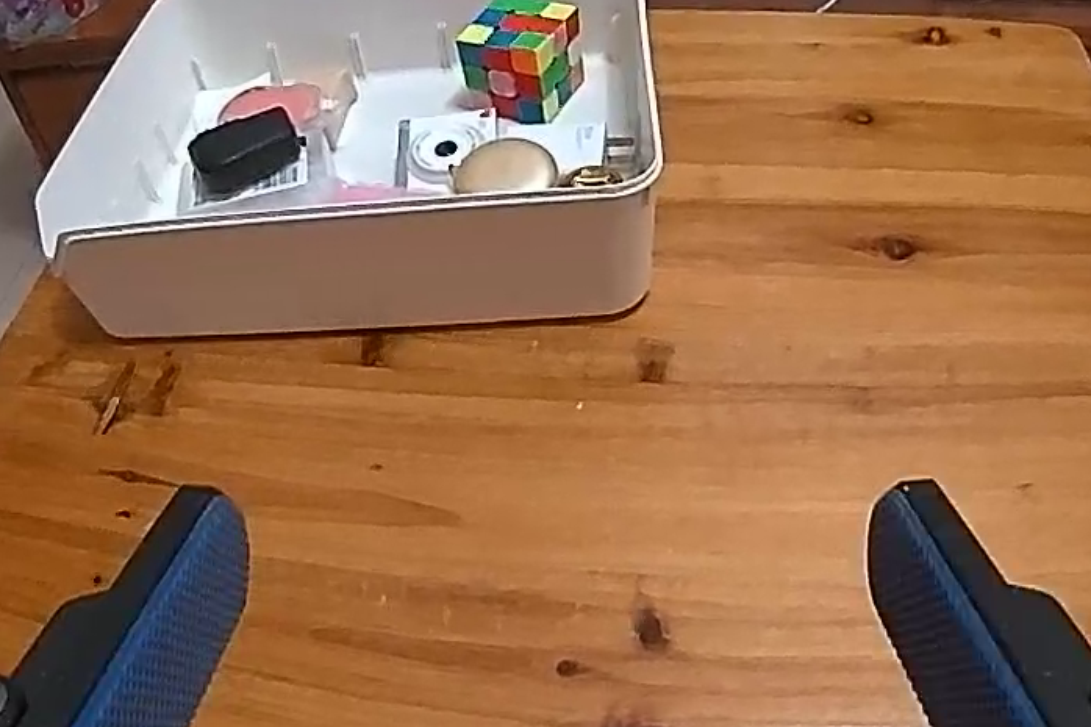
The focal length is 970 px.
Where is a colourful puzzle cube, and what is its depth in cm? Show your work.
Position in the image: (516, 47)
Opposite edges: (458, 58), (580, 58)
Apparent size = 580 - 458 = 122 px
Actual size ≈ 7.3 cm
Depth = focal length × actual size / apparent size = 970 × 7.3 / 122 = 58.0 cm
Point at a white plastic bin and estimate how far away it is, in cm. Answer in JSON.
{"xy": [160, 272], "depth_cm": 43.3}
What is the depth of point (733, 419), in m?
0.410
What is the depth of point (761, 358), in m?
0.435
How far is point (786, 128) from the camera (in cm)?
55.7
